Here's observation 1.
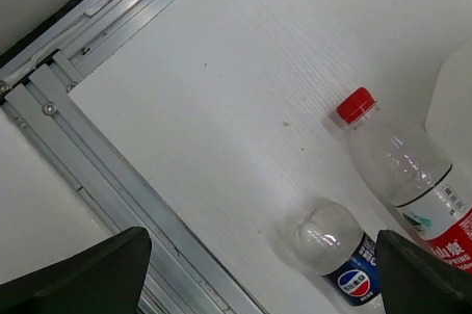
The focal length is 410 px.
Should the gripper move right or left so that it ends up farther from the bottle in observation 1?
Left
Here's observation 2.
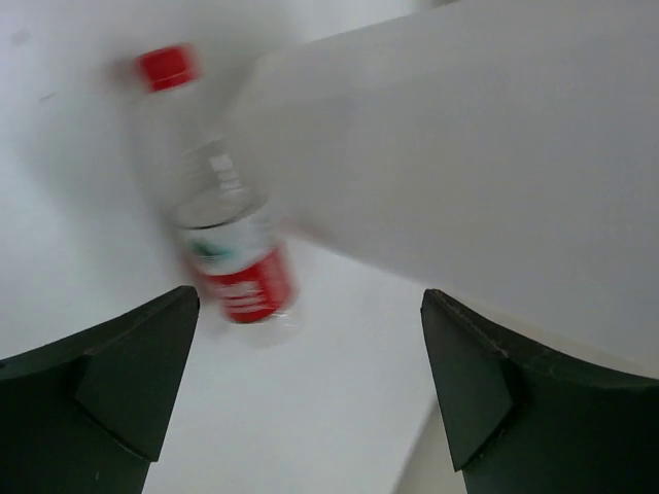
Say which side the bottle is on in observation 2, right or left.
Left
